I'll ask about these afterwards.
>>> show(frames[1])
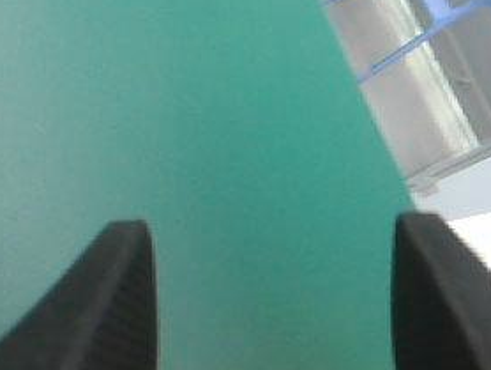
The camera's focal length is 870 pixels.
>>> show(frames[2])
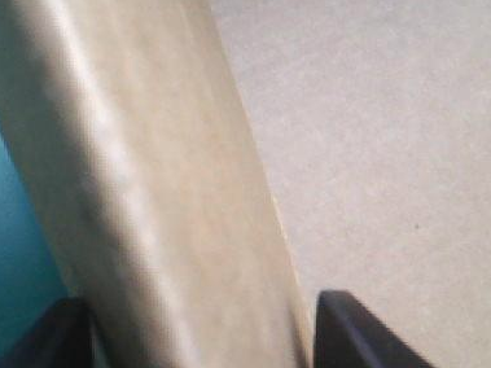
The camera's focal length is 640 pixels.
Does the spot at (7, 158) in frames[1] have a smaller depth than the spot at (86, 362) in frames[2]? no
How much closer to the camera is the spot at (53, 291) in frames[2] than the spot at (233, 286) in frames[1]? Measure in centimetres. 29.7cm
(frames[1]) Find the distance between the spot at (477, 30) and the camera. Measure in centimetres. 506.1cm
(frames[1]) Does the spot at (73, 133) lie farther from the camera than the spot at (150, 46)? no
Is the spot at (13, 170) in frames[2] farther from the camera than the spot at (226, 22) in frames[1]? no
